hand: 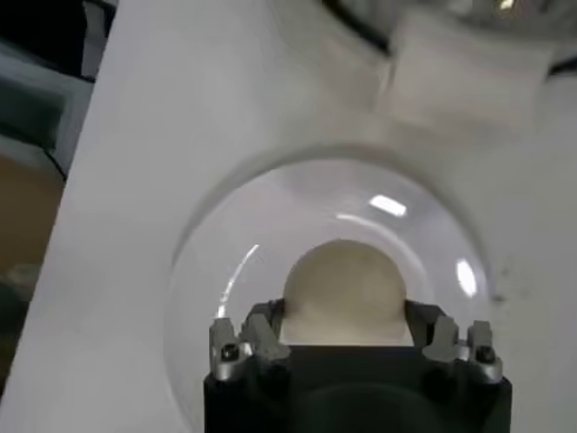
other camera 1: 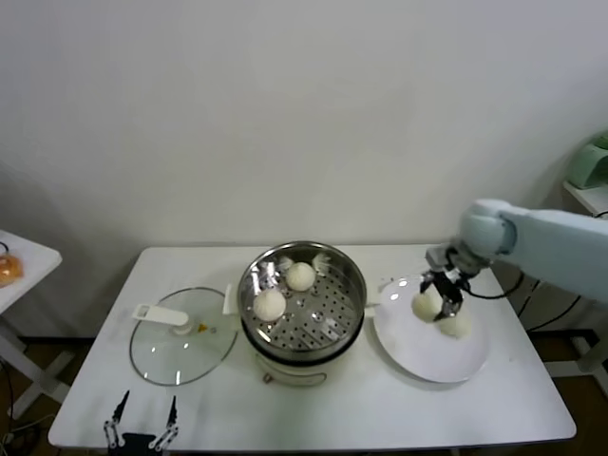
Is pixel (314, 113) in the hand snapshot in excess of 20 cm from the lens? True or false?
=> True.
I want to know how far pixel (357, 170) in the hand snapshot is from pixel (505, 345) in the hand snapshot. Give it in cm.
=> 24.8 cm.
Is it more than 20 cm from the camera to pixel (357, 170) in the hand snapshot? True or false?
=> True.
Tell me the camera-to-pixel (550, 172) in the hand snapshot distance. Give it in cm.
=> 39.3 cm.
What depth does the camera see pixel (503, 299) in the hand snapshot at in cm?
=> 39.4 cm.
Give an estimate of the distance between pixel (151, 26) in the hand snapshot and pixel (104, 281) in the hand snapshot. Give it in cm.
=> 24.5 cm.
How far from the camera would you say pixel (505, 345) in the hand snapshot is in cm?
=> 39.4 cm.
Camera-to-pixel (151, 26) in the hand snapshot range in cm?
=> 38.4 cm.
